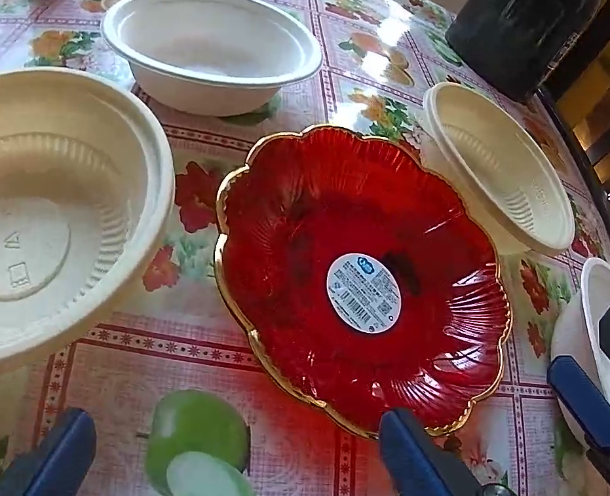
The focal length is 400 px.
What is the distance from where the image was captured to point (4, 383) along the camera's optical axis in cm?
11.9

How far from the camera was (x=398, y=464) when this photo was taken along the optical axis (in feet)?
0.31

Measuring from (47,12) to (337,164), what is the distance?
0.28 metres

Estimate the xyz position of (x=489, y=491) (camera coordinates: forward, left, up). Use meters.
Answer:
(0.070, -0.043, -0.050)

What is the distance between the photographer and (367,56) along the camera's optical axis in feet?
1.18

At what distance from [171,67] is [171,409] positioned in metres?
0.15

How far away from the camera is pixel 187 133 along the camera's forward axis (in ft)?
0.71

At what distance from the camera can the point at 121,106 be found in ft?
0.51

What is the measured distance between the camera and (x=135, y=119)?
15.4cm

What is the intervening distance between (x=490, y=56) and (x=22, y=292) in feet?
1.80

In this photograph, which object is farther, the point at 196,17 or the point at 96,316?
the point at 196,17

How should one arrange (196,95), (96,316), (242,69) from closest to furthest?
(96,316) → (196,95) → (242,69)

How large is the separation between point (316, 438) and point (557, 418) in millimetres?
185

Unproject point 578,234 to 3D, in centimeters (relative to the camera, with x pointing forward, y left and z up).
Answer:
(35.8, -29.3, 2.4)

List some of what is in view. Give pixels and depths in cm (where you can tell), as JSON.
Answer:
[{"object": "flowered oilcloth", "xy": [190, 368], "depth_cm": 15.3}, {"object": "white bowl", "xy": [209, 47], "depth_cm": 25.5}, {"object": "large cream bowl", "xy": [7, 217], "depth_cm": 15.3}, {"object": "black kettle", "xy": [525, 8]}, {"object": "smaller cream bowl", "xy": [498, 173], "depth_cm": 31.5}, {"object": "red scalloped plate", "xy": [360, 278], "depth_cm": 20.6}]

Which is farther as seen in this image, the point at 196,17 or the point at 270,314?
the point at 196,17

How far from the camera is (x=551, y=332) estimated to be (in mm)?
259

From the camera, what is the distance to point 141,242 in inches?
4.76
